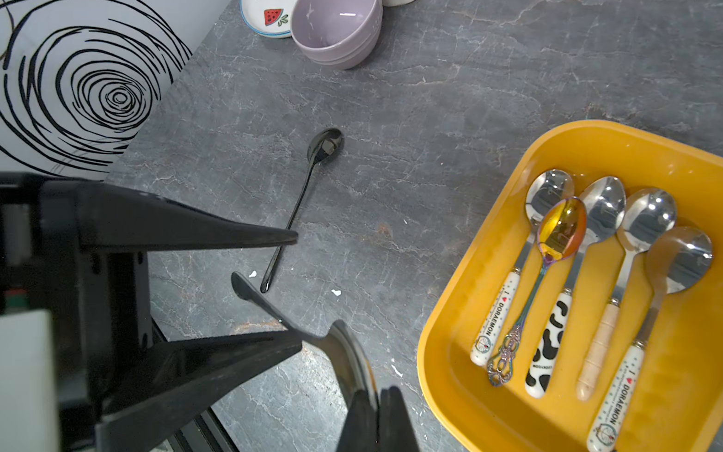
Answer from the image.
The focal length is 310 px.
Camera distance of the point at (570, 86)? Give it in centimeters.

roughly 30.7 centimeters

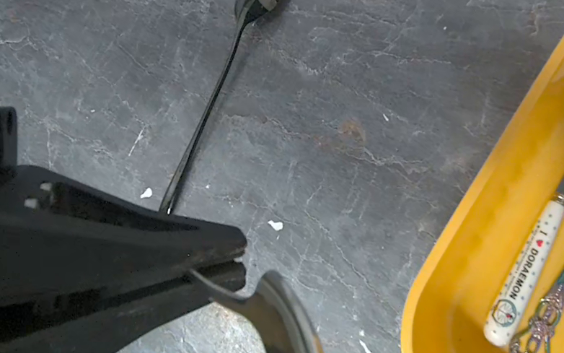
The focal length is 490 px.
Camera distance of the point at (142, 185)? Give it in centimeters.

roughly 40.6 centimeters

